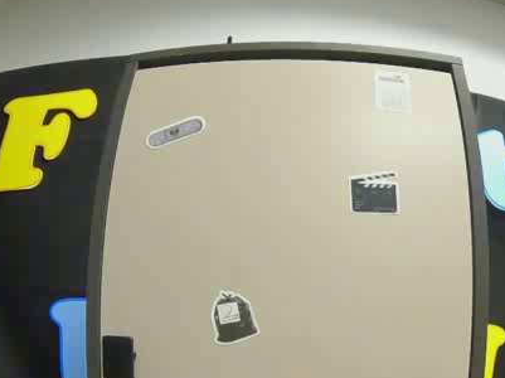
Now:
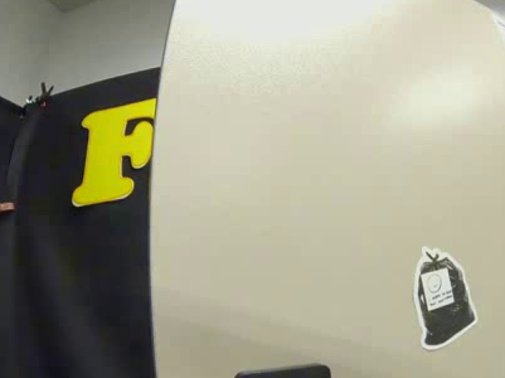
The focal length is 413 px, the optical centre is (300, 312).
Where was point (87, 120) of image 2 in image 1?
[10, 105]
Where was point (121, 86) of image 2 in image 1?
[51, 74]
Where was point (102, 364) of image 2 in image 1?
out of view
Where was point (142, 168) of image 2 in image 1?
[54, 160]
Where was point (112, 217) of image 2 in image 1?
[20, 207]
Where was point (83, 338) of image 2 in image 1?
out of view
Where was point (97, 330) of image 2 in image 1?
out of view
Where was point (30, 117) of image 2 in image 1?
out of view
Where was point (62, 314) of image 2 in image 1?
out of view
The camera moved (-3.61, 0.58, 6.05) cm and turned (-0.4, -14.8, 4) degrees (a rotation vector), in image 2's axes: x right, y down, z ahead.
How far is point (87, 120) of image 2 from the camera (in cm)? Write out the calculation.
Same point in image 1: (10, 105)
Lens distortion: too large to triangulate
Estimated depth ~ 86.4 cm
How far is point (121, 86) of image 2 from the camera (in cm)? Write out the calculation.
Same point in image 1: (51, 74)
Lens distortion: too large to triangulate
Estimated depth ~ 85.3 cm
